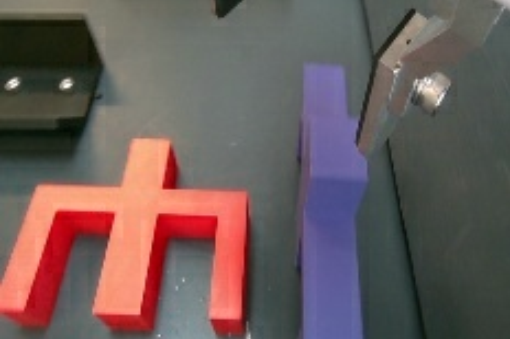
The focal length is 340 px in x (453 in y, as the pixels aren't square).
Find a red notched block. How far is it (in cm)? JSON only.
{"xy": [139, 216], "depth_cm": 24.1}
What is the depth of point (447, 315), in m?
0.223
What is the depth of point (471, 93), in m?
0.254
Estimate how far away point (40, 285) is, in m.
0.227
